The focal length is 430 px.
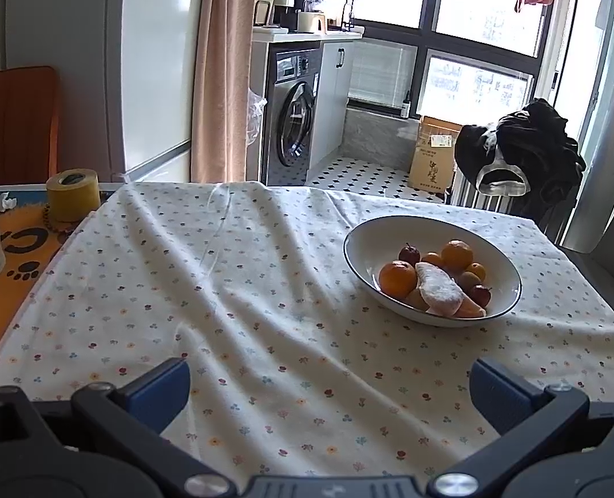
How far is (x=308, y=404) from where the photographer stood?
1.061ft

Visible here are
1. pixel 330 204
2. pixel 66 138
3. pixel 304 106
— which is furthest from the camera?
pixel 304 106

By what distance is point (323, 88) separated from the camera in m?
2.318

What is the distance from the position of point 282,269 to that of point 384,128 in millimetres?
2614

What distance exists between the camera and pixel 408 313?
0.395 meters

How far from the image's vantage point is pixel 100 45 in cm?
88.5

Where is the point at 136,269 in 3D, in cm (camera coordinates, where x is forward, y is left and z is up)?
(45.0, 19.1, -2.1)

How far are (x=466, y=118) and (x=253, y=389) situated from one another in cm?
288.1

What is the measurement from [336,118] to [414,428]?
2637mm

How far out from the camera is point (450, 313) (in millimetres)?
376

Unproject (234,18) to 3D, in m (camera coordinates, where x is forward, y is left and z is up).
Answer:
(1.203, 0.240, 0.737)

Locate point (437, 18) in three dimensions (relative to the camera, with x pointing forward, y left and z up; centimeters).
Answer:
(246.8, -85.6, 156.3)

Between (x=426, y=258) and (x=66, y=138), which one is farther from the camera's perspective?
(x=66, y=138)

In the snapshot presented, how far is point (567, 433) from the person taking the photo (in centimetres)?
7.1

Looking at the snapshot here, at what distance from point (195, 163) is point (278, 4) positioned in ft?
3.939

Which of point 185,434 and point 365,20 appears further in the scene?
point 365,20

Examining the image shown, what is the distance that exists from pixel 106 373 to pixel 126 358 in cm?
2.4

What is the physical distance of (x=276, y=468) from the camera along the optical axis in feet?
0.872

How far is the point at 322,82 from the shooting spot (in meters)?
2.288

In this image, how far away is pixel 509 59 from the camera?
7.878 feet

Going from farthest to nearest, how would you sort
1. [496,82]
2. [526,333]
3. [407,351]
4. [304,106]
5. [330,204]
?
[496,82] > [304,106] > [330,204] > [526,333] > [407,351]

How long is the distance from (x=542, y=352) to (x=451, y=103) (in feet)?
8.961

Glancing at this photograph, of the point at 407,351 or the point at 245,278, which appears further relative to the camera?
the point at 245,278
